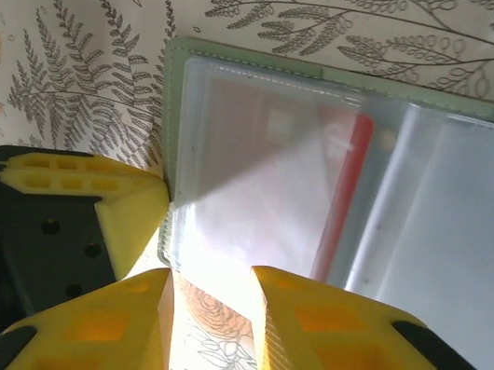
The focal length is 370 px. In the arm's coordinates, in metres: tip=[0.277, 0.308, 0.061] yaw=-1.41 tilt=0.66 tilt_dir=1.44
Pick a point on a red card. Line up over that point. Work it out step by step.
Red card: at (345, 193)
Where the gripper would land: (280, 224)
Offset right in the picture ~ 0.020 m
Offset up in the picture ~ 0.016 m
Picture right, in the arm's axes = (cos(yaw), sin(yaw)) = (cos(-1.41), sin(-1.41)) = (0.160, -0.987)
Picture up, in the arm's axes = (-sin(yaw), cos(yaw)) = (0.987, 0.160)
Move = offset right * picture right + offset up * picture up = 0.020 * (0.160, -0.987) + 0.016 * (0.987, 0.160) = (0.019, -0.017) m
Target = tip + move = (0.277, 0.308) + (0.019, -0.017) = (0.296, 0.291) m
Length of the move = sqrt(0.019**2 + (-0.017)**2) = 0.025 m
Already lined up (within 0.02 m)? 0.025 >= 0.02, so no
